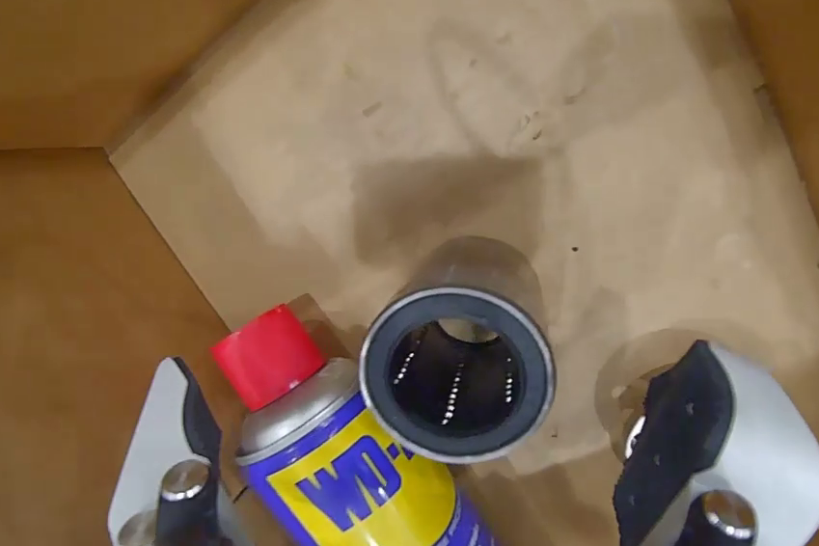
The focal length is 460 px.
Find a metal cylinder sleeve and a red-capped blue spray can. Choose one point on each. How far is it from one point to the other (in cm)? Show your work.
Metal cylinder sleeve: at (456, 300), depth ≈ 10.9 cm
Red-capped blue spray can: at (370, 512), depth ≈ 15.2 cm
Gap across the image ≈ 7.2 cm
Depth gap = 15.2 − 10.9 = 4.3 cm
Total distance = √(gap across the image² + depth gap²) = √(7.2² + 4.3²) = 8.4 cm
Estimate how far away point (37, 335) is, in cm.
13.3
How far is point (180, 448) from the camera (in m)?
0.091
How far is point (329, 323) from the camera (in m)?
0.196
